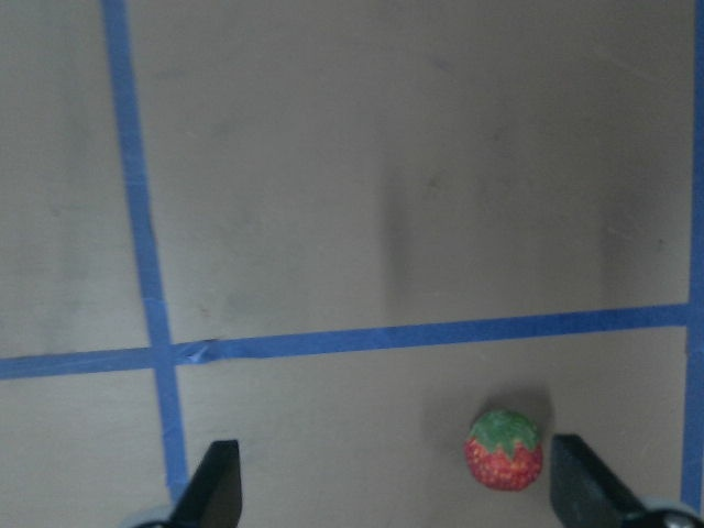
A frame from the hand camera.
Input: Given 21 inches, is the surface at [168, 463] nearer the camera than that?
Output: yes
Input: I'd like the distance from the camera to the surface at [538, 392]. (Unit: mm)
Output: 228 millimetres
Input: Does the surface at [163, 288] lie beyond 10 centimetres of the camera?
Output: yes
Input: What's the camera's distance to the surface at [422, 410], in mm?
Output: 229 millimetres
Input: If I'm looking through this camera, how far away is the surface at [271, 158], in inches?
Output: 8.4 inches
